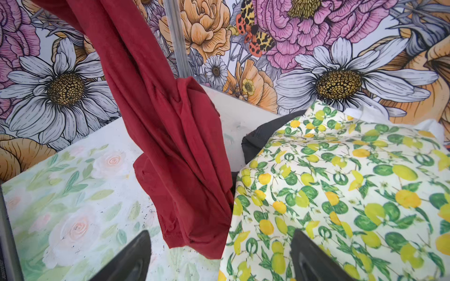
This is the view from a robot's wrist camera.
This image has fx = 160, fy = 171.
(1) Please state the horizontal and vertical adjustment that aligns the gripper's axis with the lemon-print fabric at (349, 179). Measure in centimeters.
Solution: right 19.3, down 5.6
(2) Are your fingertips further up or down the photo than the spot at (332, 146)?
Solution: down
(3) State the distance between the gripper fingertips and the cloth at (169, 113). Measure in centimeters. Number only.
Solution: 13.3
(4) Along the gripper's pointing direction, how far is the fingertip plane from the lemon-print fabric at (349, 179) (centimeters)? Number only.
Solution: 12.5
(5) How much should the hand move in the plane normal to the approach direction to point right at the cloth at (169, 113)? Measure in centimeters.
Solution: left 5.5, up 4.1
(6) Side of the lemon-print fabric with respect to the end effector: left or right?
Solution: right
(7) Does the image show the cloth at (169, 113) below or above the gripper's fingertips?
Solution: above
